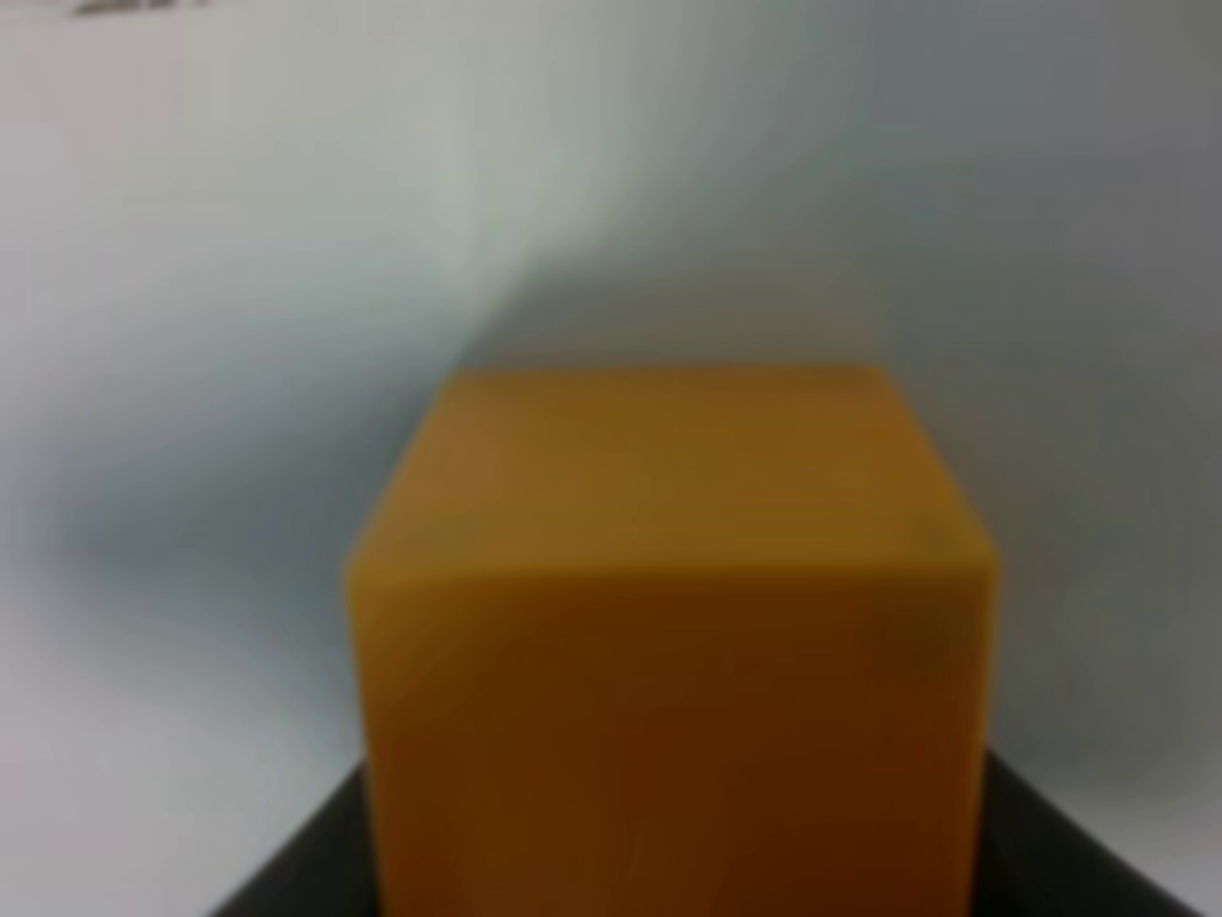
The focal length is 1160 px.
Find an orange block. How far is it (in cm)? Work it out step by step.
Position in the image: (791, 711)
Edge pixels: (356, 641), (990, 641)
Span in the image = 990 - 356 = 634 px
Actual span ≈ 4.4 cm
Distance = focal length * actual span / span in the image = 1160 * 4.4 / 634 = 8.1 cm
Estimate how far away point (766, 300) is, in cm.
10.7
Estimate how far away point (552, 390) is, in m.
0.107
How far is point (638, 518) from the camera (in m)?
0.084
